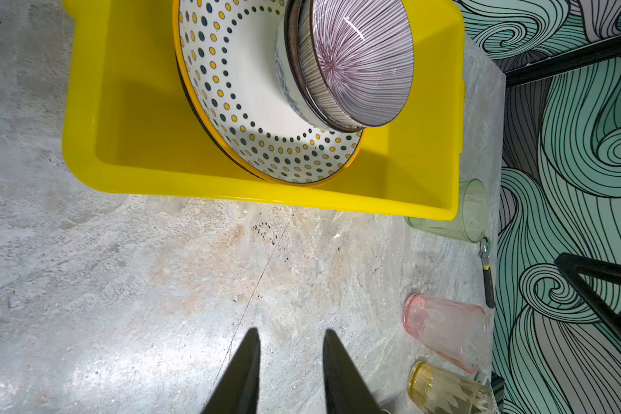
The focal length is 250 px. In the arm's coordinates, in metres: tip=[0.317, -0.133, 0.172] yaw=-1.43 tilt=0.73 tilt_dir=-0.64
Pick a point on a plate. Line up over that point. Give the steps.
Plate: pixel (229, 7)
Going straight down, the gripper lands at: (190, 259)
Gap right in the picture ≈ 0.021 m
Gap up in the picture ≈ 0.203 m
Picture right, in the arm's axes = (cos(yaw), sin(yaw)) = (cos(-1.43), sin(-1.43)) = (0.140, -0.990)
Picture up, in the arm's axes = (-sin(yaw), cos(yaw)) = (0.990, 0.140)
Move = gap right · picture right + gap up · picture up = 0.021 · (0.140, -0.990) + 0.203 · (0.990, 0.140) = (0.204, 0.008) m
Target = tip + move = (0.317, -0.133) + (0.204, 0.008) = (0.521, -0.125) m
Distance to move = √(0.204² + 0.008²) = 0.204 m
Lined up already (within 0.02 m)? 0.204 ≥ 0.02, so no
